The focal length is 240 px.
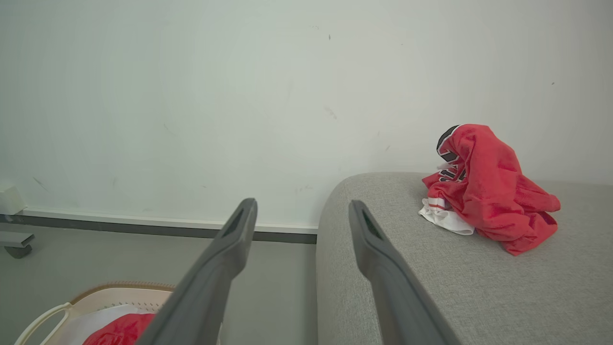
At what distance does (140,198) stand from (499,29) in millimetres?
1037

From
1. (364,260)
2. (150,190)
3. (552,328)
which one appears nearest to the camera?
(364,260)

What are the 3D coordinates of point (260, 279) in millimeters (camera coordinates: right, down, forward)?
(-127, 252, 661)

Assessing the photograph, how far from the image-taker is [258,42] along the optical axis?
0.51 m

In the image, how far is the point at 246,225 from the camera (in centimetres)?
9.2

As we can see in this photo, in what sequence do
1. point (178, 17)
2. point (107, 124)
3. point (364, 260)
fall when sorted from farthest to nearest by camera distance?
point (107, 124), point (178, 17), point (364, 260)

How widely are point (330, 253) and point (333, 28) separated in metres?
0.47

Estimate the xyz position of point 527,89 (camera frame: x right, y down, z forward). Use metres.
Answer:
(0.540, -0.244, 0.534)

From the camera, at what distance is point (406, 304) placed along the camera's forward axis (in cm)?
6.1

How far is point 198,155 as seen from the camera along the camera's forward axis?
644 millimetres

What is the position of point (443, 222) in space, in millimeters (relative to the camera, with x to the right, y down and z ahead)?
(188, 44, 314)

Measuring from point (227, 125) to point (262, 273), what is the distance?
1.390ft

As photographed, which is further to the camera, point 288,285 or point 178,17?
point 288,285

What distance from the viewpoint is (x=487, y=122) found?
0.58 meters

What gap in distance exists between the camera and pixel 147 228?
768mm

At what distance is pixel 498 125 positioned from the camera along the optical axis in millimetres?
580

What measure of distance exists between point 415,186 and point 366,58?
310 mm

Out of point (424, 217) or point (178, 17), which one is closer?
point (424, 217)

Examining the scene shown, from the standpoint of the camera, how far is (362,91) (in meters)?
0.55

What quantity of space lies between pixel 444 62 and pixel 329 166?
363mm

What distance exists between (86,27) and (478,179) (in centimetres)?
81.8

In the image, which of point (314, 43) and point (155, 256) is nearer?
point (314, 43)

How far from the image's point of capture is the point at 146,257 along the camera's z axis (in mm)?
702
